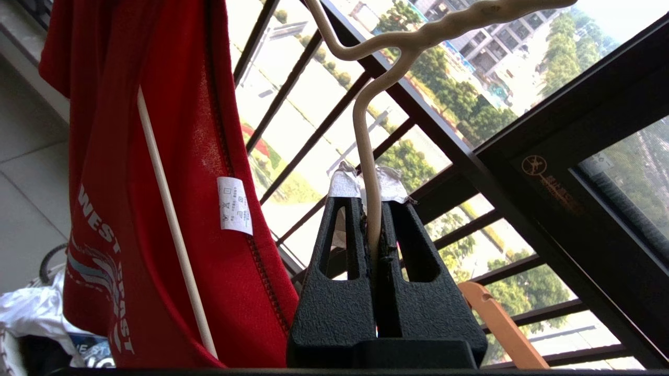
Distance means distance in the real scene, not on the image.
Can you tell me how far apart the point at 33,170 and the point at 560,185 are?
5.731 feet

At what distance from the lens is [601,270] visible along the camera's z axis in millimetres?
666

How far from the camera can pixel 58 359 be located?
31.82 inches

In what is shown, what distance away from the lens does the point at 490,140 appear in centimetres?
66.9

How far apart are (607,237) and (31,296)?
128.5 cm

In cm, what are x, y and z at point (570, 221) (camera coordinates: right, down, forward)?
(45.5, 6.1, 64.9)

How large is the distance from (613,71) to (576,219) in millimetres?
274

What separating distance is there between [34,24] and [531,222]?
1.853 metres

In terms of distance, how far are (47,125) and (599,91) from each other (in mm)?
1889

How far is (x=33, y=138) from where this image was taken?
1.378m

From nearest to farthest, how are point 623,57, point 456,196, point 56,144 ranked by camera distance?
point 623,57 < point 456,196 < point 56,144

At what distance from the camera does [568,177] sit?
24.34 inches

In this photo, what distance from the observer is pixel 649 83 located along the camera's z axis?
499 mm

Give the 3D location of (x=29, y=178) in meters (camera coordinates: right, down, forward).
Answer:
(-1.182, -0.045, 1.292)

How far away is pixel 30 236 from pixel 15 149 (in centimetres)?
39.1

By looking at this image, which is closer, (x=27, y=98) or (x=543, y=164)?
(x=543, y=164)

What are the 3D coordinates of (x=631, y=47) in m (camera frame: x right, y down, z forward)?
(0.434, -0.209, 0.490)

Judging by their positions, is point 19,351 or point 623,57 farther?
point 19,351

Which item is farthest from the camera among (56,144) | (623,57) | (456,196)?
(56,144)

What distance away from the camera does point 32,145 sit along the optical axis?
136.0cm

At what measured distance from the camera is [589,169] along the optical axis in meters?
0.607

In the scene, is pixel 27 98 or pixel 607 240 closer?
pixel 607 240

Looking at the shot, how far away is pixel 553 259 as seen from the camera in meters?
0.677
